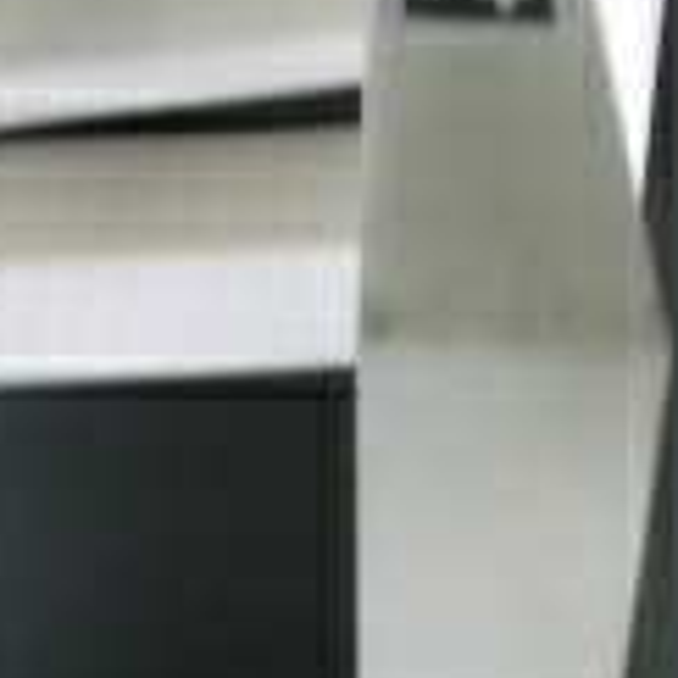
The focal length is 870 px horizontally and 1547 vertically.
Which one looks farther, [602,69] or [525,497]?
[602,69]

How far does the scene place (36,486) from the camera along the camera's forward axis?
0.924ft

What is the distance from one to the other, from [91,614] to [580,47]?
0.231 meters

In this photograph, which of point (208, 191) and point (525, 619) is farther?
point (208, 191)

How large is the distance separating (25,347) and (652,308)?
0.174m

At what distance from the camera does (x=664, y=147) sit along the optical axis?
232 millimetres

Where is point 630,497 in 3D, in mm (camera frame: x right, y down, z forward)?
(31, 9, 91)

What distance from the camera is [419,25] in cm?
11.6

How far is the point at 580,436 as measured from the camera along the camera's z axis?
8.8 cm

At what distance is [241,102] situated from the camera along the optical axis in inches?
9.01

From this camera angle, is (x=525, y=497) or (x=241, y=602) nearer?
(x=525, y=497)

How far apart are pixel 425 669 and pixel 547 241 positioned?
31mm

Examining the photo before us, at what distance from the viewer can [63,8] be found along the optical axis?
212 mm

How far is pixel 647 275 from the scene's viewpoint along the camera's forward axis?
0.301 ft

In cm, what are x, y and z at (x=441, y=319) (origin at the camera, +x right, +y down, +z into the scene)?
(1.0, -0.1, 8.7)

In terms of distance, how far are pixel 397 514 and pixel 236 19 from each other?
12.5 cm

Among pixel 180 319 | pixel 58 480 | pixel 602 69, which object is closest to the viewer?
pixel 602 69

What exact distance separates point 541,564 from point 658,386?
0.017 meters

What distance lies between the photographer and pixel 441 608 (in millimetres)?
97

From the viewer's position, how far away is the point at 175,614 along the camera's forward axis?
11.82 inches

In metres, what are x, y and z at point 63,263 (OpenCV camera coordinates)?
(-0.065, -0.010, 0.216)

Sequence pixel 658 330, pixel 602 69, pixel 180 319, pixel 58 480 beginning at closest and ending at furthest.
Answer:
pixel 658 330
pixel 602 69
pixel 180 319
pixel 58 480
